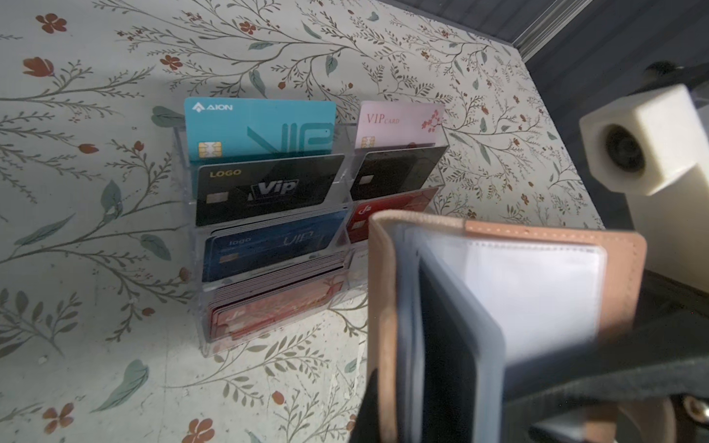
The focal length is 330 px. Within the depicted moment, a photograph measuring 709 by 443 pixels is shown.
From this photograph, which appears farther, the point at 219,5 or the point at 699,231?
the point at 219,5

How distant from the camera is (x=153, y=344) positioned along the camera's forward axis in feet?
0.753

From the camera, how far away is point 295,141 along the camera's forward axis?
8.45 inches

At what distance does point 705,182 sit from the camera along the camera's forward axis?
0.096m

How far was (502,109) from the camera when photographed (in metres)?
0.533

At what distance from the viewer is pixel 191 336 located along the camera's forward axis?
23.9 centimetres

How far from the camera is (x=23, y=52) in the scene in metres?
0.256

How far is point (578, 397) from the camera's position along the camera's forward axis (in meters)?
0.095

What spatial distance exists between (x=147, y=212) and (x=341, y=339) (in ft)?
0.549

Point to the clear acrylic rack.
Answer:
[208,333]

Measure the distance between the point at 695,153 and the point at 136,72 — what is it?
35.6 cm

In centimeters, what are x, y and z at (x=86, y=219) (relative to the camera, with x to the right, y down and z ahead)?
(-17.0, -0.3, 23.8)

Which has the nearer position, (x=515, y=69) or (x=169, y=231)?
(x=169, y=231)

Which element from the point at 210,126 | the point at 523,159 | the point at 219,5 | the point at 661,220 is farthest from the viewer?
the point at 523,159

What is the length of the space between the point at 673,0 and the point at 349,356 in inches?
28.61

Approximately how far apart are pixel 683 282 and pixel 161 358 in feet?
0.927

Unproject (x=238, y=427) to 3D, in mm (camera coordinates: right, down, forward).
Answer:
(-72, 123, 233)

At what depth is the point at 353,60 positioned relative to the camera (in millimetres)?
405
